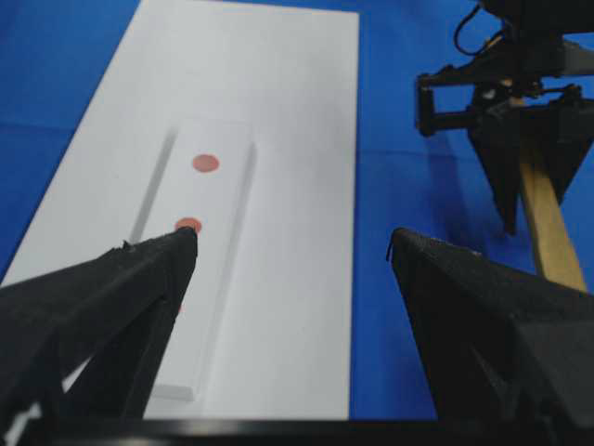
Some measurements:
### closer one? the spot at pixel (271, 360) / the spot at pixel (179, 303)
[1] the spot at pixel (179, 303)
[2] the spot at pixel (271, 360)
[1]

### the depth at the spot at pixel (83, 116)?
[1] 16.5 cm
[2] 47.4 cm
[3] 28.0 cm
[2]

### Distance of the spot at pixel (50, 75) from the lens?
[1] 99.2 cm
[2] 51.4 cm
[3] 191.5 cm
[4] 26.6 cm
[2]

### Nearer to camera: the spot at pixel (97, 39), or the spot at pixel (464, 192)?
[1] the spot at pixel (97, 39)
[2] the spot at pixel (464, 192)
[2]

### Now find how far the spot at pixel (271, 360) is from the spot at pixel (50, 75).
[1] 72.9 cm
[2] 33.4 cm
[2]

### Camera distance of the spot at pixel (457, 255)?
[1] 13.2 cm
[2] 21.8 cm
[1]

